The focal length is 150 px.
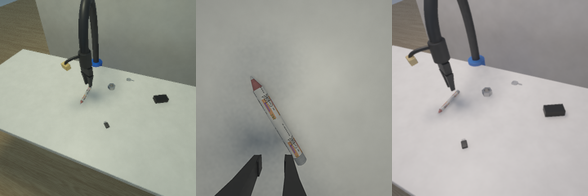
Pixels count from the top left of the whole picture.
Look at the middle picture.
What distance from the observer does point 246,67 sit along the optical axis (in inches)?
8.25

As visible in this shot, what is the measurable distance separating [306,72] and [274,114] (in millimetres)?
75

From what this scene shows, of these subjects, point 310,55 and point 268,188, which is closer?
point 310,55

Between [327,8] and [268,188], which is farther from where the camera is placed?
[268,188]

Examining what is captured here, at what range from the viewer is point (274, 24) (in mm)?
199

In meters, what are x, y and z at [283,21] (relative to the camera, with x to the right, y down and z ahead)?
(-0.015, -0.103, 0.198)

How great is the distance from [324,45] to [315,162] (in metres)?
0.179

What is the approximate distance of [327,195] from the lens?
24.4 cm

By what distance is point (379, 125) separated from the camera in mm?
222

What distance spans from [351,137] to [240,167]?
183mm

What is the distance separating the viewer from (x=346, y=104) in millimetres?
217

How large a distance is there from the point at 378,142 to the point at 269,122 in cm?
17.2

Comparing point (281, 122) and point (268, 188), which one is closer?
point (281, 122)

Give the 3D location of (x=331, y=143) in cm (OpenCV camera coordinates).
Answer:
(5.8, 7.2, 22.8)

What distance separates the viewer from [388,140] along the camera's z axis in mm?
226

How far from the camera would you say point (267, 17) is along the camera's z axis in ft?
0.648

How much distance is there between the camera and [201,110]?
221 mm

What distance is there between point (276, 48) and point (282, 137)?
0.127m

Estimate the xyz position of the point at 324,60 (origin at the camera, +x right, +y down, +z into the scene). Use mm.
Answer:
(42, -52, 206)

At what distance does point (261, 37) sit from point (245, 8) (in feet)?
0.139

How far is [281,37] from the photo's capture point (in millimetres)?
202
